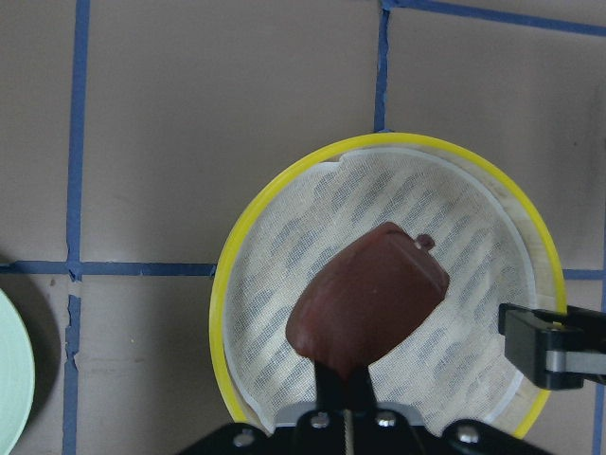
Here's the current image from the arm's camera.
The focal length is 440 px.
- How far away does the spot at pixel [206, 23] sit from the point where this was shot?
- Approximately 35 cm
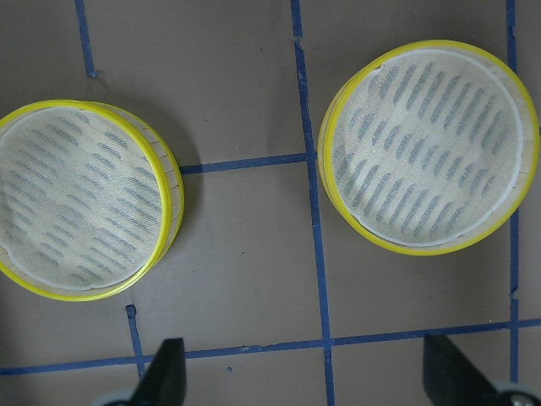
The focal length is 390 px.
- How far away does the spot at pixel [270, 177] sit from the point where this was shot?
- Approximately 47 cm
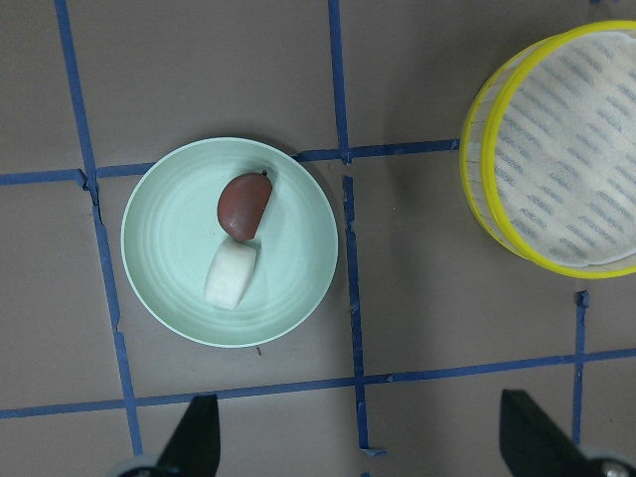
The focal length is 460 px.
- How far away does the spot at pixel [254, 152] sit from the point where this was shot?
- Approximately 42 cm
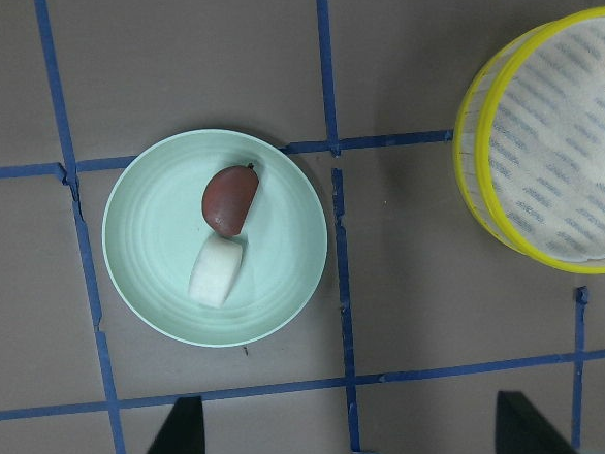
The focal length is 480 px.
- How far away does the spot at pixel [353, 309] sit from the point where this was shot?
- Approximately 47 cm
